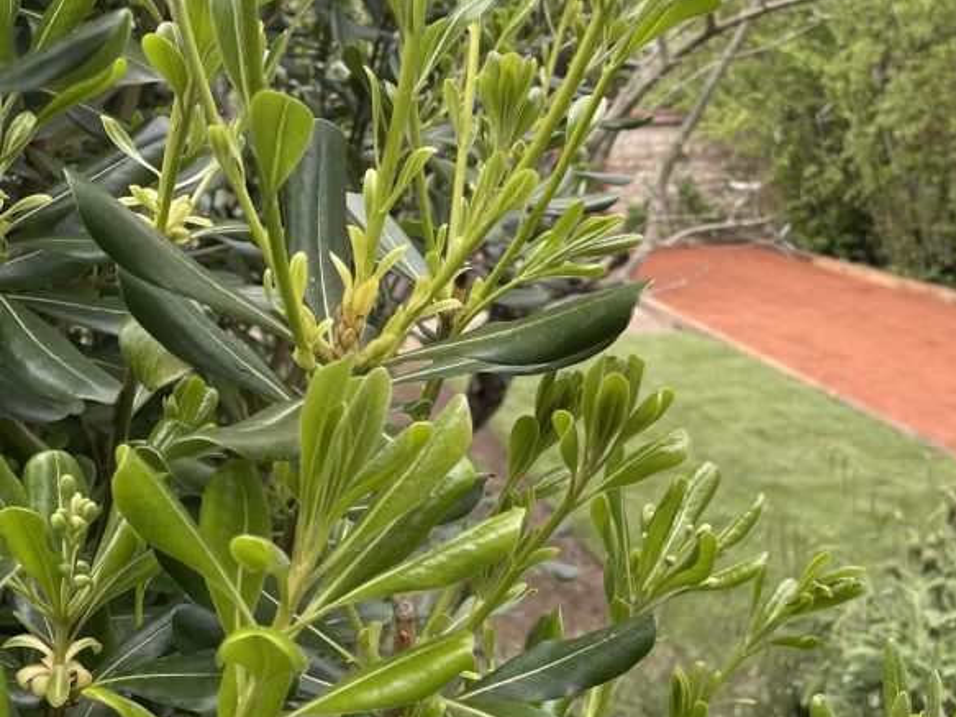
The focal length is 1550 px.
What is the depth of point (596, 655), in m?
0.448
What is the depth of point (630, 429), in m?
0.446
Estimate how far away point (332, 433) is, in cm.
41.0
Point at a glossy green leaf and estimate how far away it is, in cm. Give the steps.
Location: (533, 338)
Edges: (396, 376), (633, 309)
Span in pixels = √((633 − 396)² + (376 − 309)²) = 246 px
Real span ≈ 7.0 cm
Depth = focal length × real span ÷ span in pixels = 1550 × 7.0 ÷ 246 = 44.1 cm
